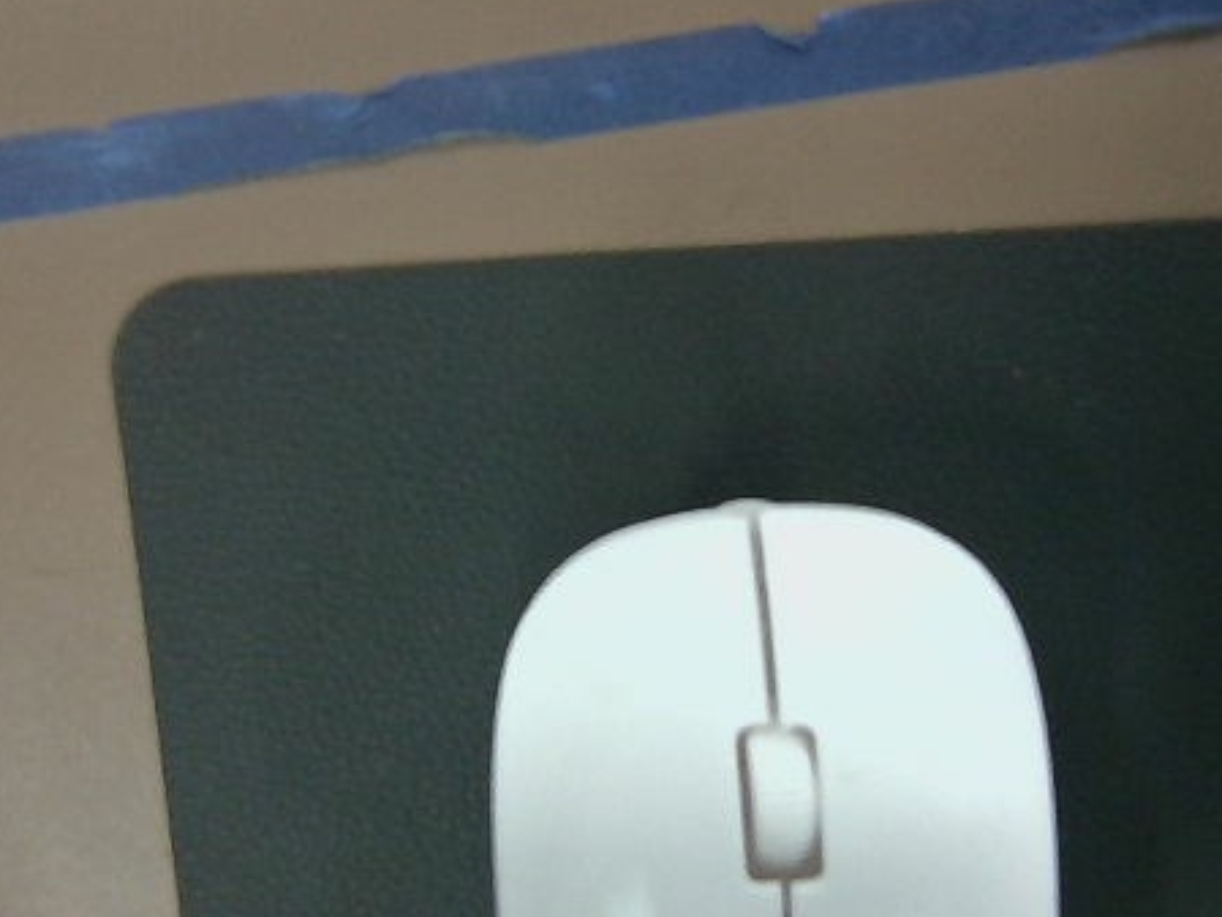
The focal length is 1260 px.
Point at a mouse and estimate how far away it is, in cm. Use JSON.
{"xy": [777, 853], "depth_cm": 12.7}
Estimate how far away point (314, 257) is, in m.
0.157
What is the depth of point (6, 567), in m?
0.161
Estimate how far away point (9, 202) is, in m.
0.156
